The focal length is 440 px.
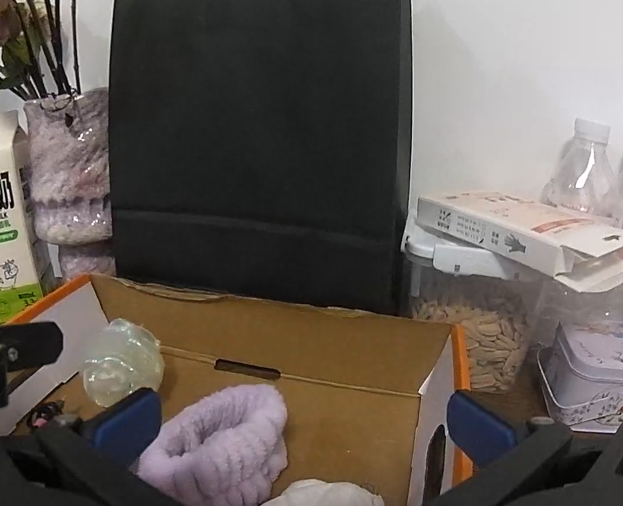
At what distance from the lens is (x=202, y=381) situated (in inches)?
13.44

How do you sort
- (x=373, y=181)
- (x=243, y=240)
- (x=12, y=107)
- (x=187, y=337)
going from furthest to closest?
(x=12, y=107) > (x=187, y=337) > (x=243, y=240) > (x=373, y=181)

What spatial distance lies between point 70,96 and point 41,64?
0.221 ft

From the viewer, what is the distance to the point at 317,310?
320mm

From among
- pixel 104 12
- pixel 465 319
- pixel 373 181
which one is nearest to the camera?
pixel 373 181

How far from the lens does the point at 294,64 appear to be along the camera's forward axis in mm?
281

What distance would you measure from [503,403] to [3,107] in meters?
0.735

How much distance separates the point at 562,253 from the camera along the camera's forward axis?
0.231m

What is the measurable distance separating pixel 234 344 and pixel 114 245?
0.486ft

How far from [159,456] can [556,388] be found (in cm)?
28.4

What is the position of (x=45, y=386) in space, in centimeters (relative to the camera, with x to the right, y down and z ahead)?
(-21.9, 10.5, 30.1)

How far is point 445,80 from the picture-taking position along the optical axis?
359mm

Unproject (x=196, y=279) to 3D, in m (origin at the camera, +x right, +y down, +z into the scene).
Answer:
(-0.097, 0.021, 0.361)

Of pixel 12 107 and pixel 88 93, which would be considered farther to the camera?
pixel 12 107

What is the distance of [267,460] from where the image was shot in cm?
22.7

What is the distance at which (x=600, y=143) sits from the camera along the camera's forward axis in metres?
0.303

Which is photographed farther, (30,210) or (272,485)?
(30,210)

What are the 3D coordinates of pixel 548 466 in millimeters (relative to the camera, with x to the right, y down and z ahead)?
(46, 40, 68)

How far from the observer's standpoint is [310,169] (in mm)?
302

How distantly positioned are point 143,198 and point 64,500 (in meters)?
0.336

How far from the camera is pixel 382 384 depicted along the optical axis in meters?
0.328

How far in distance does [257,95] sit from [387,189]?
0.374 feet
